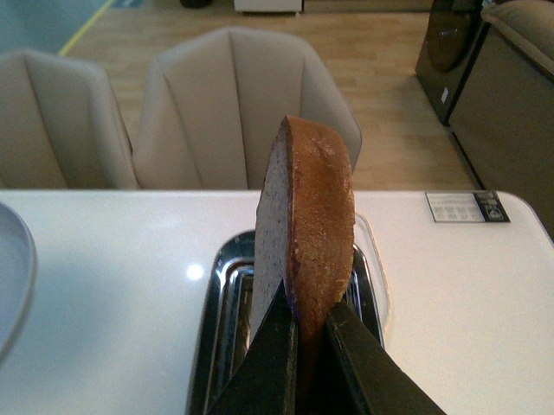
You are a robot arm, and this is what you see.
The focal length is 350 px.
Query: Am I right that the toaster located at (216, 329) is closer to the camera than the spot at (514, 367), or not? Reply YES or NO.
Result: YES
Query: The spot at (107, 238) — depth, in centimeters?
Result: approximately 58.8 centimeters
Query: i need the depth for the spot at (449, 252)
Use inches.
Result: approximately 22.1 inches
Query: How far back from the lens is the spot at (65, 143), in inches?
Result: approximately 29.2 inches
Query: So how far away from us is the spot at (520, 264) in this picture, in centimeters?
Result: approximately 54.7 centimeters
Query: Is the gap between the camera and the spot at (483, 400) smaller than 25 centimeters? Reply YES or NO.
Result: NO
